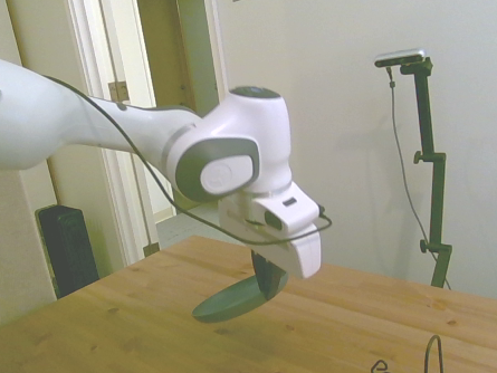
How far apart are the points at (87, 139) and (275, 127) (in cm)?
23.5
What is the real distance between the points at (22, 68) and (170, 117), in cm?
20.3
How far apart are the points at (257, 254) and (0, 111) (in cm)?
41.8
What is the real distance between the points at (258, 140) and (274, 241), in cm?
16.0
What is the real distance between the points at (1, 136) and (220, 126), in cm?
23.3
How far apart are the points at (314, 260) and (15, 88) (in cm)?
41.0
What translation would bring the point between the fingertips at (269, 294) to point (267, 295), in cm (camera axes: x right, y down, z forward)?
-0.4, -0.2, -1.5
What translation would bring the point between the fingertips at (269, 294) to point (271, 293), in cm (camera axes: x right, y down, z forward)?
0.3, -0.6, -1.5
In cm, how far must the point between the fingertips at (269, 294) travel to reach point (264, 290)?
1.6
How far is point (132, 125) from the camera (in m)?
0.578
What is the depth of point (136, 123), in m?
0.582
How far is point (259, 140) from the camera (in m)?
0.553
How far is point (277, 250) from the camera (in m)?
0.632
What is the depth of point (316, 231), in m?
0.601
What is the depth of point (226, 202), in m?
0.695
